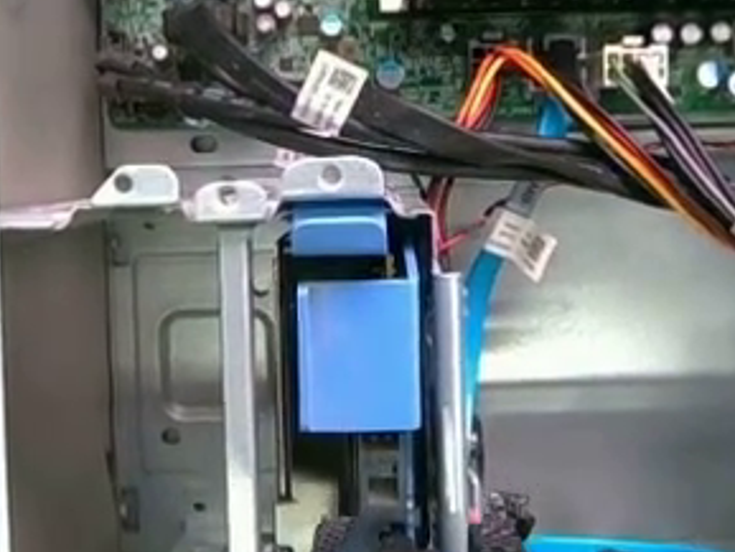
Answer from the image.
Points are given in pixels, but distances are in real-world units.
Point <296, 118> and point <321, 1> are 7.4 centimetres apart.
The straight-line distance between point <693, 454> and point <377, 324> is 20.4 centimetres.
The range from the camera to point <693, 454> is 34.1 centimetres.
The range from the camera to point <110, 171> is 32.0 centimetres.
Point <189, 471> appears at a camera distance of 33.7 centimetres.
